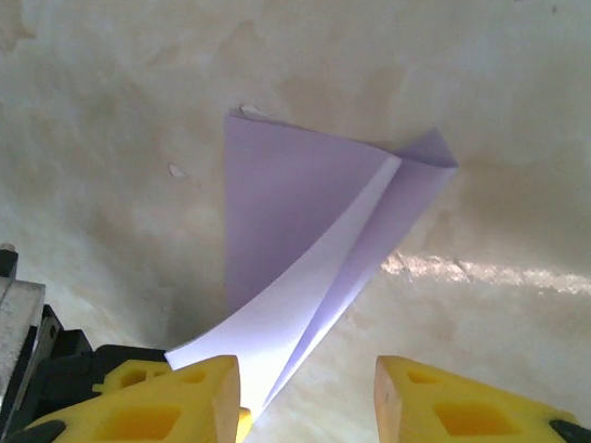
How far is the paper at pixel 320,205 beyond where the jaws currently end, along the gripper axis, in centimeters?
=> 6.8cm
